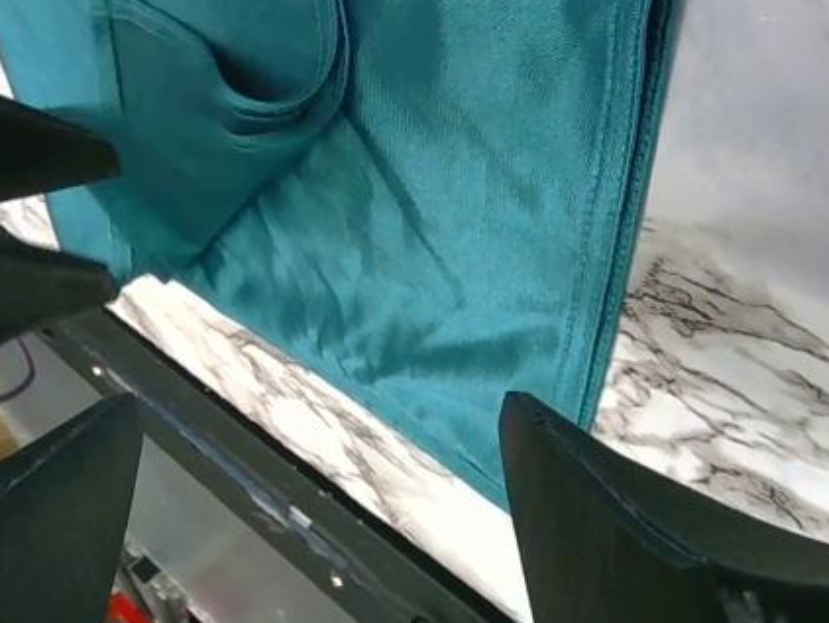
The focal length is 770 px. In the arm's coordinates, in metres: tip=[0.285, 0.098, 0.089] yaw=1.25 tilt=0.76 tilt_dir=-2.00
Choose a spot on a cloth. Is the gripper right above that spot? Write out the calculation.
Cloth: pixel (482, 130)
Spot straight below the gripper: (534, 227)
Error right in the image: about -0.018 m
Error up in the image: about 0.019 m
Image right, in the arm's axes = (cos(yaw), sin(yaw)) = (cos(1.25), sin(1.25)) = (0.315, 0.949)
Image up, in the arm's axes = (-sin(yaw), cos(yaw)) = (-0.949, 0.315)
Move = error right * image right + error up * image up = -0.018 * (0.315, 0.949) + 0.019 * (-0.949, 0.315) = (-0.024, -0.011) m
New position = tip + move = (0.285, 0.098) + (-0.024, -0.011) = (0.261, 0.087) m
Length of the move = sqrt((-0.024)^2 + (-0.011)^2) = 0.026 m
Lined up (within 0.02 m)? 0.026 >= 0.02, so no
